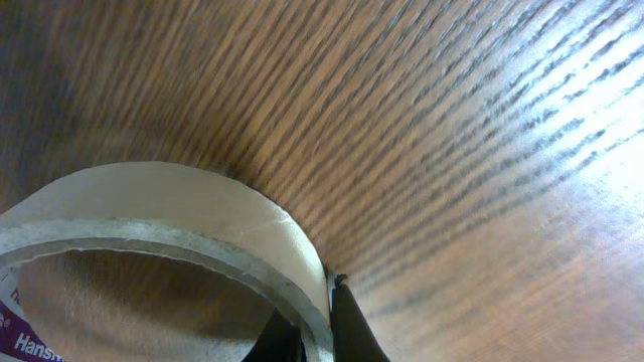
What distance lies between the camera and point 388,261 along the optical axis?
9.4 centimetres

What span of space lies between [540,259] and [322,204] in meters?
0.064

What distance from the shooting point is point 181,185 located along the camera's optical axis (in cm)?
7.0

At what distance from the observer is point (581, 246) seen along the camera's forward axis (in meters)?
0.088

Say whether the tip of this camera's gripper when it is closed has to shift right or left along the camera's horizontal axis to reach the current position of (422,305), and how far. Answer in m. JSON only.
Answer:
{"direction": "right", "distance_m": 0.032}

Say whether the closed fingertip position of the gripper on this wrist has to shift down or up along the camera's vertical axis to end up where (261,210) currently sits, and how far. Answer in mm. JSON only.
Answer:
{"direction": "up", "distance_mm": 28}

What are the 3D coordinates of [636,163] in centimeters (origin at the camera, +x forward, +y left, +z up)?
(7.6, -7.4, 0.4)

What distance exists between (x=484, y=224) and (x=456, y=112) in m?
0.033

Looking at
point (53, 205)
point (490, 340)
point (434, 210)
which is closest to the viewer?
point (53, 205)

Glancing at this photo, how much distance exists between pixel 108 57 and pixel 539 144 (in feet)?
0.321

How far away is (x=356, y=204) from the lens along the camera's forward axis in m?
0.085

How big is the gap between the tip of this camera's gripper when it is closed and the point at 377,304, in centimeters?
2.0

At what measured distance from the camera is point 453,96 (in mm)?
70

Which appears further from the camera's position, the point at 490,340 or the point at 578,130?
the point at 490,340

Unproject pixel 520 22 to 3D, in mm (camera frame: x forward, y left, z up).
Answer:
(63, -39, 30)

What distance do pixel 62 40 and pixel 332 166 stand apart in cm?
6.4

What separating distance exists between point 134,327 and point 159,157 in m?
0.065

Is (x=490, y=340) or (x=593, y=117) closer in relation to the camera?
(x=593, y=117)

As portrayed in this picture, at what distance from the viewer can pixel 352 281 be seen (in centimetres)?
9.8

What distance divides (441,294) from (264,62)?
0.271 feet

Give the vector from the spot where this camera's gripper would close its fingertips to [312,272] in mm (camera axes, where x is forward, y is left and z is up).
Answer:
(-16, 1, 13)

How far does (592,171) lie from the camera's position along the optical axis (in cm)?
7.7

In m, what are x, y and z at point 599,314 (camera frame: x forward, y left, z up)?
(0.100, -0.087, -0.042)

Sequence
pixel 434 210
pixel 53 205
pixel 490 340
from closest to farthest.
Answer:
pixel 53 205
pixel 434 210
pixel 490 340

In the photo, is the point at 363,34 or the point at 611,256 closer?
the point at 363,34

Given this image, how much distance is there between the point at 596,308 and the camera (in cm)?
9.9

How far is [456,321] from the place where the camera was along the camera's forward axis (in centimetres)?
10.5
